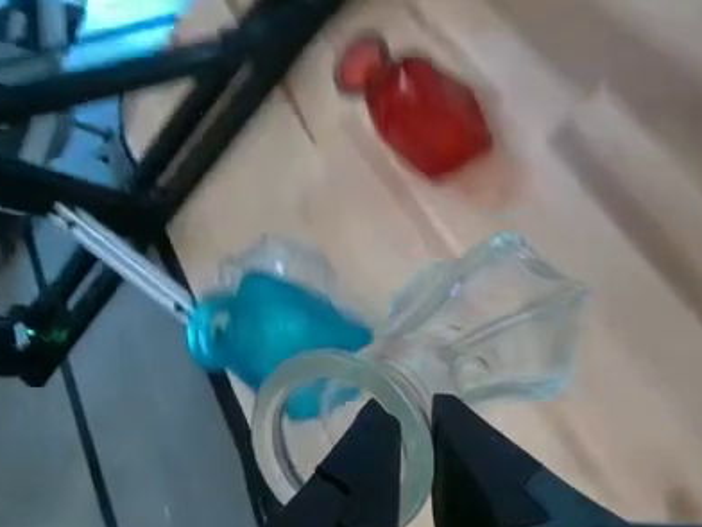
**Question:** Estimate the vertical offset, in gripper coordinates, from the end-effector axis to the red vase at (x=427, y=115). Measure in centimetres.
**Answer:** up: 5.0

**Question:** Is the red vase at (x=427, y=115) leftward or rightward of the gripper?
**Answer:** right

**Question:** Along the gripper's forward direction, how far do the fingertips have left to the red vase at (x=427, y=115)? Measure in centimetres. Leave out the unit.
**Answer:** 28.2

